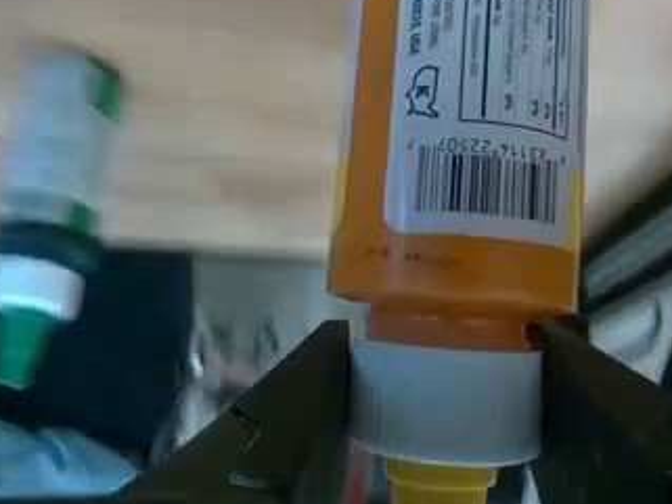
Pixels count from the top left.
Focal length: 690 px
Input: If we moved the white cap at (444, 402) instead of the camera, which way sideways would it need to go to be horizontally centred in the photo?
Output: left
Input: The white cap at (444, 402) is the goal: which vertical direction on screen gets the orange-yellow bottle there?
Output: down
